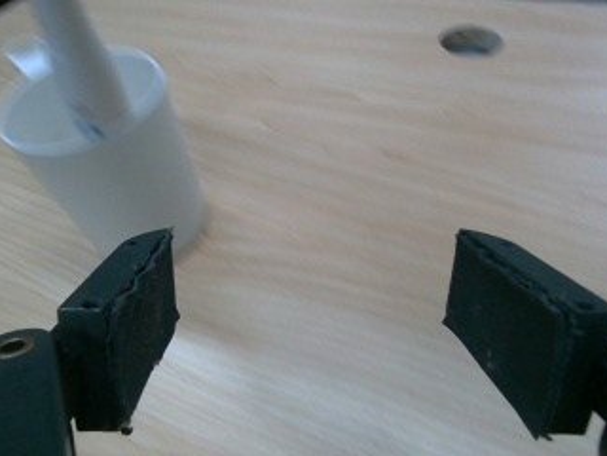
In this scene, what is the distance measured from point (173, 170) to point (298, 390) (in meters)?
0.12

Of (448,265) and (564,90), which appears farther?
(564,90)

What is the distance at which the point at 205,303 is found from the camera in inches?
8.66

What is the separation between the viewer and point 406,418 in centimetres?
18.0

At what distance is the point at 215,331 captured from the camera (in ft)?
0.69

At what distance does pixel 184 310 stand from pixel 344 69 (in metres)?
0.24

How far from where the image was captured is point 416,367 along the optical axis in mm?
193

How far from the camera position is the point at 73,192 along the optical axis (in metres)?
0.18

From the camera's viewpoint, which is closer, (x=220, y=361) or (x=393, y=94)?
(x=220, y=361)

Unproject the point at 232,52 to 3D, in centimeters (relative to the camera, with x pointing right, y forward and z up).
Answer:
(-6.6, 37.8, 16.3)

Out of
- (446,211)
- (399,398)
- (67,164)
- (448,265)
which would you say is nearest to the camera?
(67,164)

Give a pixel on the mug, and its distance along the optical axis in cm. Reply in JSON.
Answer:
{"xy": [107, 162], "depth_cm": 16.9}

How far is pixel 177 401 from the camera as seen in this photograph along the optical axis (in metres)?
0.19

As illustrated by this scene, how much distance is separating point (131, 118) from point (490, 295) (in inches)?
5.91

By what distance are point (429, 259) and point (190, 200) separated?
13.5 centimetres

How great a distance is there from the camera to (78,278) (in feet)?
0.77

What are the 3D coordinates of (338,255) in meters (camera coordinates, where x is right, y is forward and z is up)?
(0.019, 0.233, -0.015)

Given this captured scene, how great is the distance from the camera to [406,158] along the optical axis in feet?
0.91
